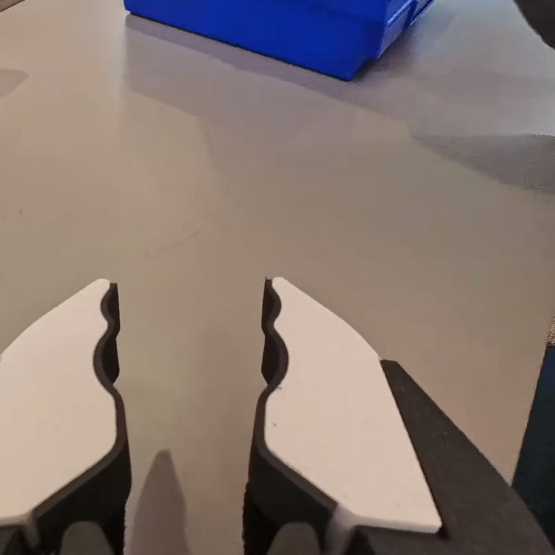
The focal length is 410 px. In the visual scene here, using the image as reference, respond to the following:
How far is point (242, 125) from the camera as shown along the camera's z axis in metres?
0.343

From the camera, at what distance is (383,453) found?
0.074 metres

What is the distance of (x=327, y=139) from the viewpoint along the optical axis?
13.49 inches

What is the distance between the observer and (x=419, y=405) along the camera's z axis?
86 millimetres

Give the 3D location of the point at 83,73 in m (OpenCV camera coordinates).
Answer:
(-0.184, -0.189, 0.370)

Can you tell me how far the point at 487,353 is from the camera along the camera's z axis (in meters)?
0.239

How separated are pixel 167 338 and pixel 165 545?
0.326 ft

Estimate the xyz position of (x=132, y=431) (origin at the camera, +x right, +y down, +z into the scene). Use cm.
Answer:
(-7.0, 7.5, 18.0)

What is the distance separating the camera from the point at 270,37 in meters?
0.398

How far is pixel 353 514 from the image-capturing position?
62 millimetres

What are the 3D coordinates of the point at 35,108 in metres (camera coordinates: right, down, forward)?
(-0.210, -0.145, 0.330)

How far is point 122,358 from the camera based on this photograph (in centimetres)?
20.3

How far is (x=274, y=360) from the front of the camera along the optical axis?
100 millimetres

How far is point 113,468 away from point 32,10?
559 millimetres

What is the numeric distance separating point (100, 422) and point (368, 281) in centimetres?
20.9
